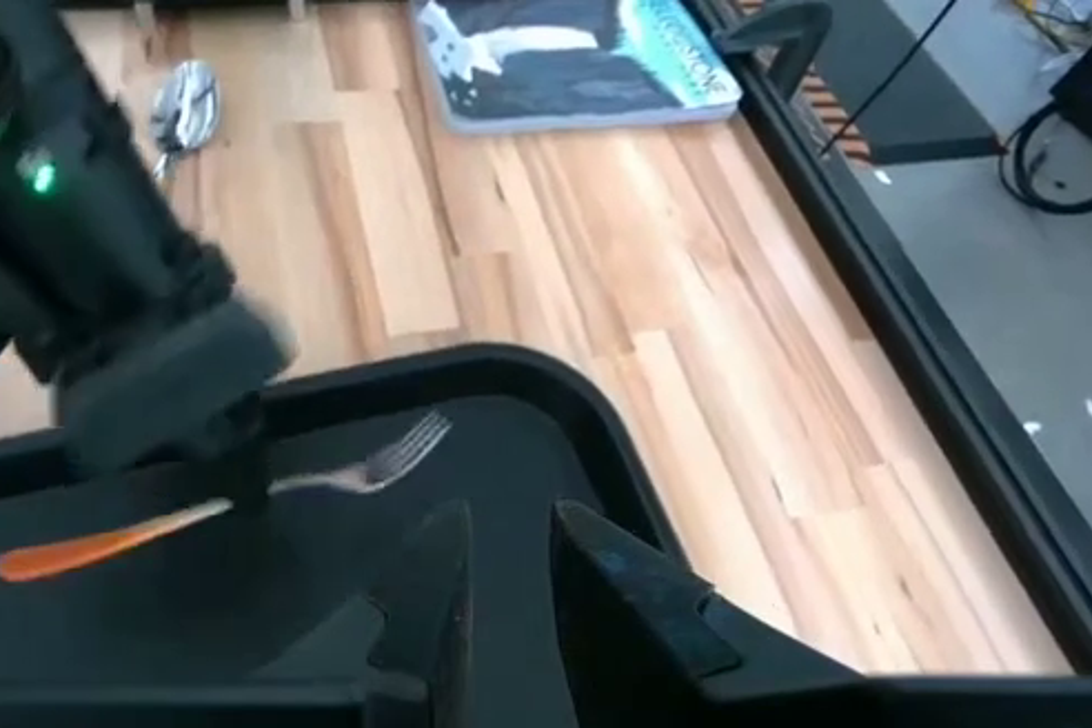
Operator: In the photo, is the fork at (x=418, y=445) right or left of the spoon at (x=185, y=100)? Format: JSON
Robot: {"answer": "right"}
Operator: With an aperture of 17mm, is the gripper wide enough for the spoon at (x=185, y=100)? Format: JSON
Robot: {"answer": false}
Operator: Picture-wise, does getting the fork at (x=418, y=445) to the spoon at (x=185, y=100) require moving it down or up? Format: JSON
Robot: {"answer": "up"}
